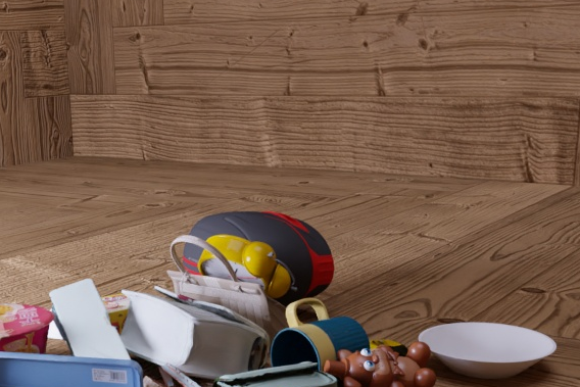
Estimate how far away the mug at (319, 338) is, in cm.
120.2
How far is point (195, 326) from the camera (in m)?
1.22
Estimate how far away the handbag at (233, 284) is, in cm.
134.0
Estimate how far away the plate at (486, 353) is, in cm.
124.7
